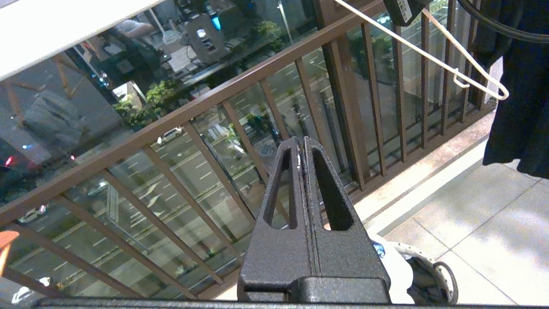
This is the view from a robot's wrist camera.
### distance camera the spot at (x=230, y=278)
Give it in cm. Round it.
128cm

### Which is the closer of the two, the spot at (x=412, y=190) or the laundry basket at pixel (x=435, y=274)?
the laundry basket at pixel (x=435, y=274)

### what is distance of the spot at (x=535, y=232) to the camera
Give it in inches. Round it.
51in

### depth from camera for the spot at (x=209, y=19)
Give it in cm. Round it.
75cm

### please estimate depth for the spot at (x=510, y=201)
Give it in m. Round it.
1.40m

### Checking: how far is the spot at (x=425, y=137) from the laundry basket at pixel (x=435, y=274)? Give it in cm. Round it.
65cm

